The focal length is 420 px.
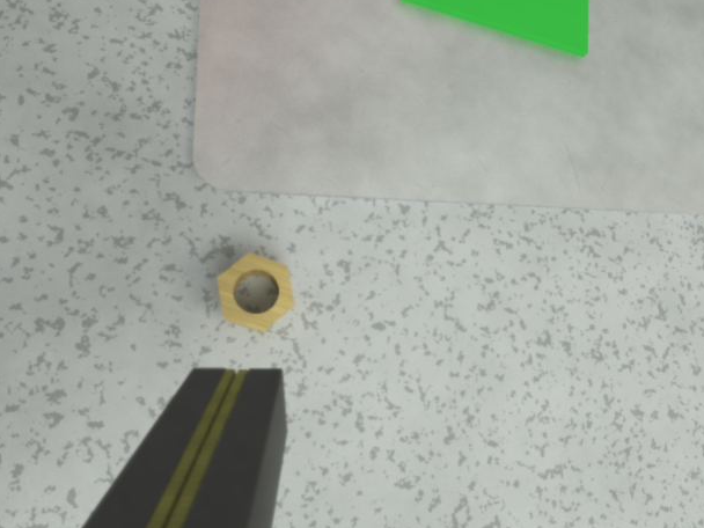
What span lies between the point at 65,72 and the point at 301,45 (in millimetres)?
97

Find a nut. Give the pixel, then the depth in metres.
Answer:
[249,270], 0.153 metres

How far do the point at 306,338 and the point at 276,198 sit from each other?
5.9cm

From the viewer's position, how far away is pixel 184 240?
16.3cm

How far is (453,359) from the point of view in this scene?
0.179 metres

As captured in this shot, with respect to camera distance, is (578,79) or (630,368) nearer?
(630,368)

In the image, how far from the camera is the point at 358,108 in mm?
189

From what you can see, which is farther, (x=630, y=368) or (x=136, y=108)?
(x=630, y=368)

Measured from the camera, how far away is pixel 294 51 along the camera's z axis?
0.188 metres

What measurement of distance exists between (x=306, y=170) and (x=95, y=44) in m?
0.099

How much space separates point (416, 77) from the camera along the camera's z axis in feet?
0.654

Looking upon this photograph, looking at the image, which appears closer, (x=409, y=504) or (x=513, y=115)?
(x=409, y=504)

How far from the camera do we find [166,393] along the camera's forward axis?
152 millimetres

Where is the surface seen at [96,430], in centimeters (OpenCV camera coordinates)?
(-8.8, 5.8, 14.5)

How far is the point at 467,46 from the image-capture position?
21.0cm

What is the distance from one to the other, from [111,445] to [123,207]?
8.6cm

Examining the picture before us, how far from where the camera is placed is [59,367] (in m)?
0.146

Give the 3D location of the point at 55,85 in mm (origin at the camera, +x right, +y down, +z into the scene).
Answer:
(-117, -70, 163)
